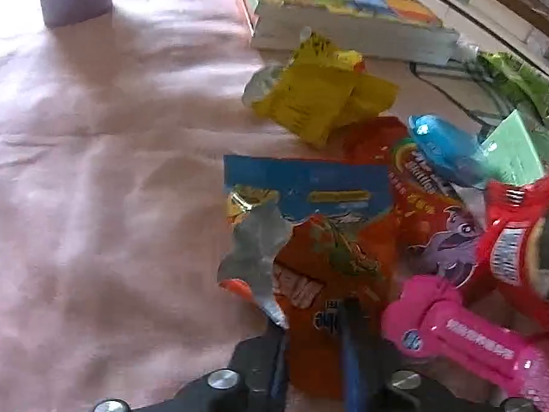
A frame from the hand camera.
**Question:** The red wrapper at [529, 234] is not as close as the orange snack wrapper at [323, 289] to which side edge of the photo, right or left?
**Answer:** left

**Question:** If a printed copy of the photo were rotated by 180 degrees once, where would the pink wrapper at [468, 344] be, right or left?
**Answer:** left

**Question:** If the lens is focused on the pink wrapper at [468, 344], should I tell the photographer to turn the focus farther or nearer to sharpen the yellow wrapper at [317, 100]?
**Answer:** farther

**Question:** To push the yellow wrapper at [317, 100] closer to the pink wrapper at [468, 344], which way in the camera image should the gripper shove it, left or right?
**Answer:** right

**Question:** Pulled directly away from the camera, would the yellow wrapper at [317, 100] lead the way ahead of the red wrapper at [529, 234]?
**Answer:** yes

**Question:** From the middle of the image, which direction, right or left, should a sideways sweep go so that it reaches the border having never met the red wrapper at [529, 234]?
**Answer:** left

